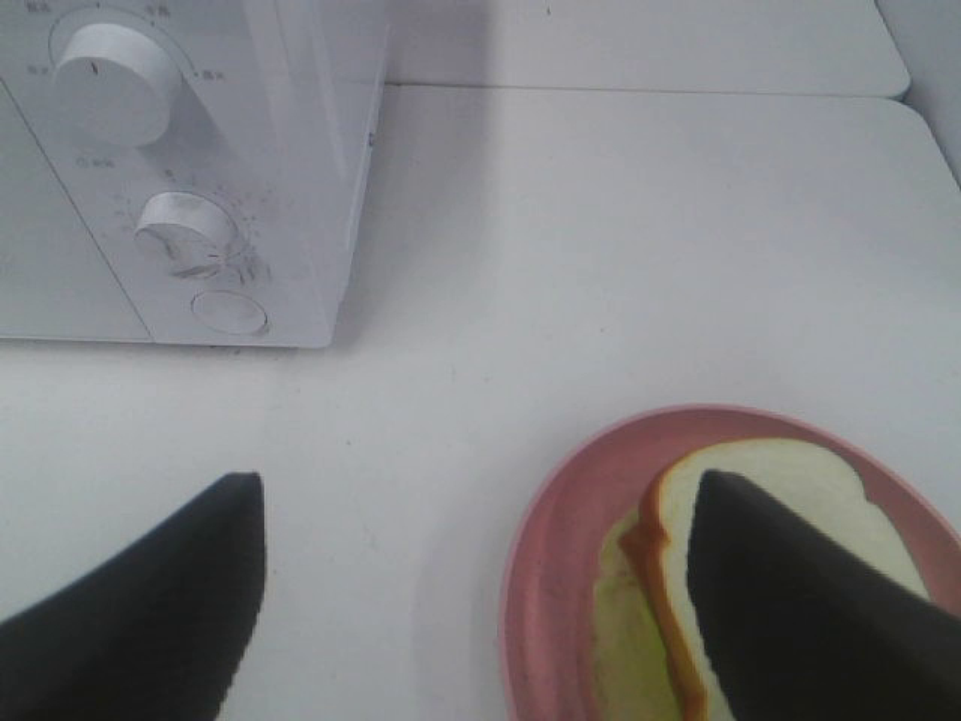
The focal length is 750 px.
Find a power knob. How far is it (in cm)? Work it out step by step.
Pixel: (185, 229)
Edge pixels: (165, 262), (214, 203)
Apparent size = sqrt((214 - 165)**2 + (262 - 203)**2) = 77 px
Actual size ~ 3.3 cm
Distance = focal length * actual size / apparent size = 750 * 3.3 / 77 = 32.1 cm
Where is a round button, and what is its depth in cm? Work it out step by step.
Pixel: (117, 81)
Edge pixels: (93, 133), (142, 35)
Apparent size = sqrt((142 - 93)**2 + (133 - 35)**2) = 110 px
Actual size ~ 3.9 cm
Distance = focal length * actual size / apparent size = 750 * 3.9 / 110 = 26.6 cm
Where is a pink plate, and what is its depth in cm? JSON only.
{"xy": [595, 487], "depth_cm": 35.2}
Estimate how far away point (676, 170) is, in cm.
50.6
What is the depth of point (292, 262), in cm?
33.9
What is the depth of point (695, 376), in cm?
41.1
